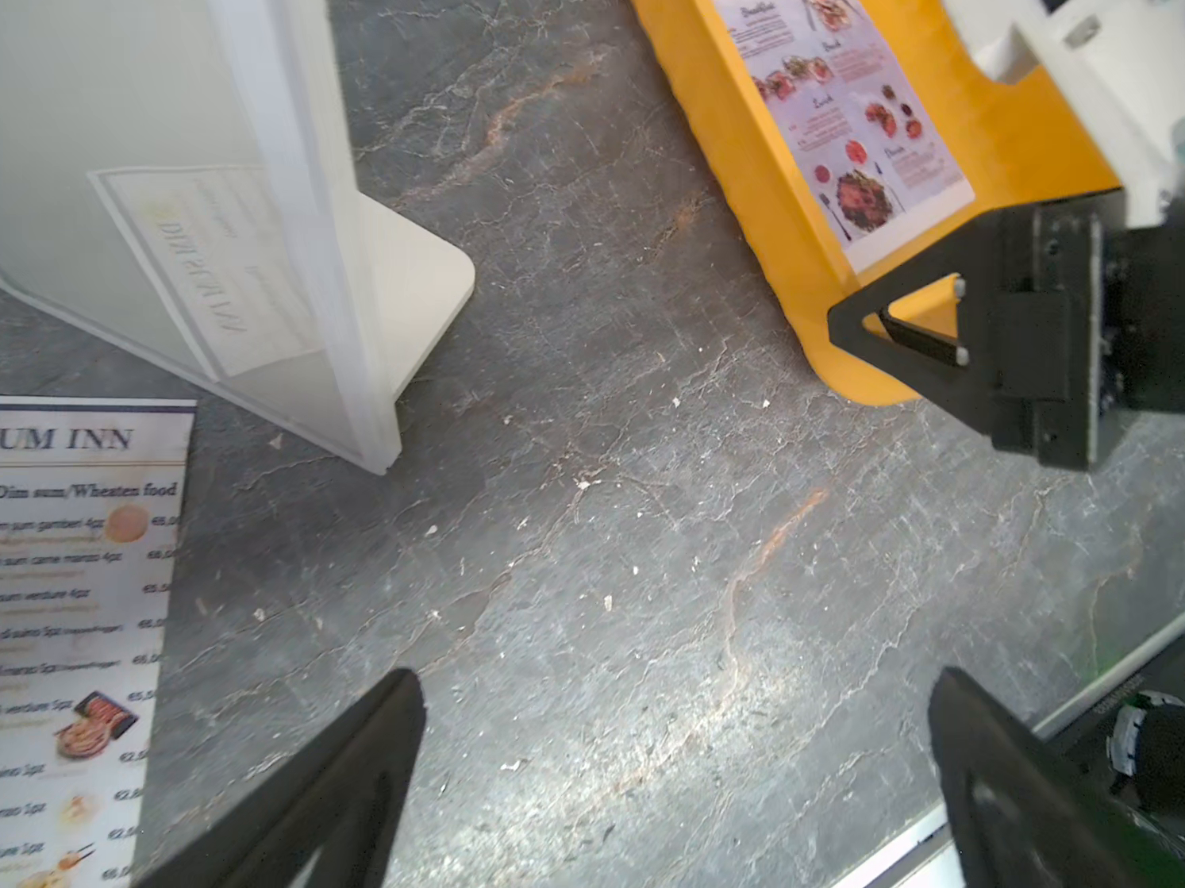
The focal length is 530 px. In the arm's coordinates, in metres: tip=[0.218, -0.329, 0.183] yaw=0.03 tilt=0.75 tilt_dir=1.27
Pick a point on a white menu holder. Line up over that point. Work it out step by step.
White menu holder: pixel (126, 148)
Going straight down, the gripper lands at: (565, 596)
Error right in the image: about -0.115 m
Error up in the image: about 0.104 m
Image right, in the arm's axes = (cos(yaw), sin(yaw)) = (cos(0.03), sin(0.03)) = (1.000, 0.030)
Image up, in the arm's axes = (-sin(yaw), cos(yaw)) = (-0.030, 1.000)
Move = error right * image right + error up * image up = -0.115 * (1.000, 0.030) + 0.104 * (-0.030, 1.000) = (-0.118, 0.101) m
New position = tip + move = (0.218, -0.329) + (-0.118, 0.101) = (0.100, -0.228) m
Distance to move = sqrt((-0.118)^2 + 0.101^2) = 0.155 m
Lined up to begin with (within 0.02 m)? 0.155 >= 0.02, so no
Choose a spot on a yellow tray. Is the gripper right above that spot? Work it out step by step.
Yellow tray: pixel (973, 112)
Going straight down, the gripper lands at: (565, 596)
Error right in the image: about 0.264 m
Error up in the image: about 0.291 m
Image right, in the arm's axes = (cos(yaw), sin(yaw)) = (cos(0.03), sin(0.03)) = (1.000, 0.030)
Image up, in the arm's axes = (-sin(yaw), cos(yaw)) = (-0.030, 1.000)
Move = error right * image right + error up * image up = 0.264 * (1.000, 0.030) + 0.291 * (-0.030, 1.000) = (0.255, 0.299) m
New position = tip + move = (0.218, -0.329) + (0.255, 0.299) = (0.473, -0.030) m
Distance to move = sqrt(0.255^2 + 0.299^2) = 0.393 m
Lined up (within 0.02 m)? 0.393 >= 0.02, so no
